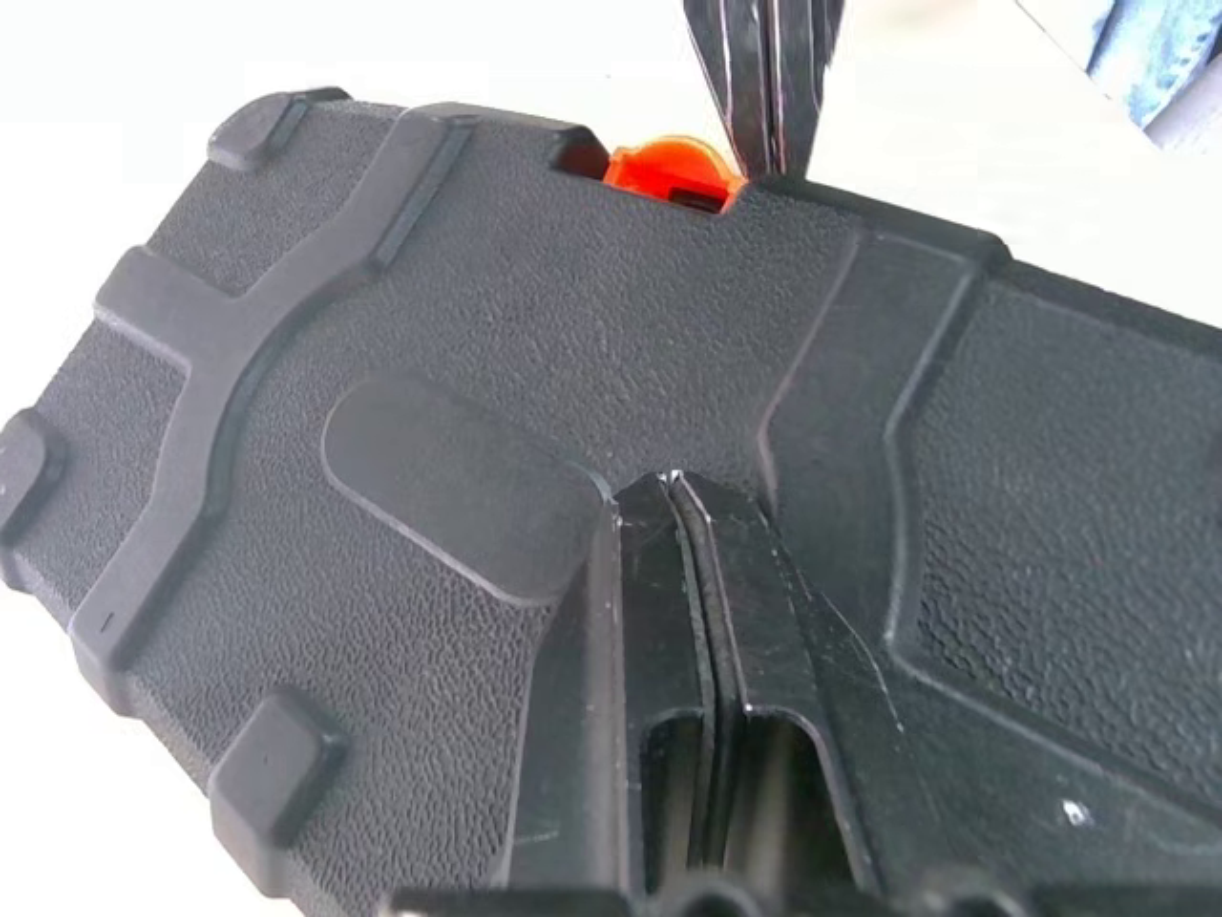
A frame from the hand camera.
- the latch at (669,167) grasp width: 11 millimetres.
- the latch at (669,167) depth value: 130 millimetres.
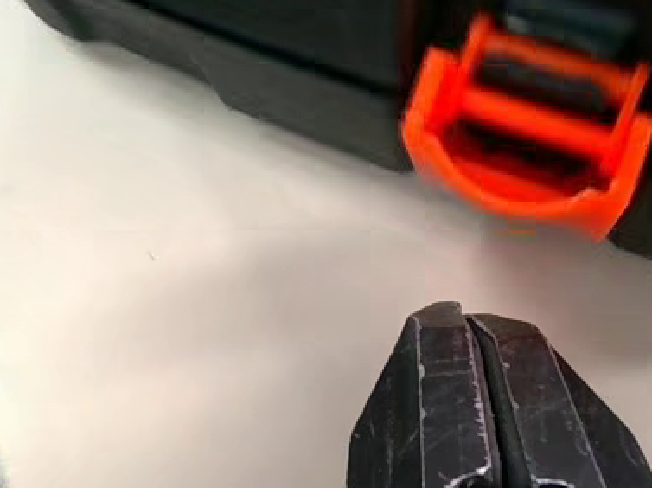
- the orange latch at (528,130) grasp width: 30 millimetres.
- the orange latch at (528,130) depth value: 88 millimetres.
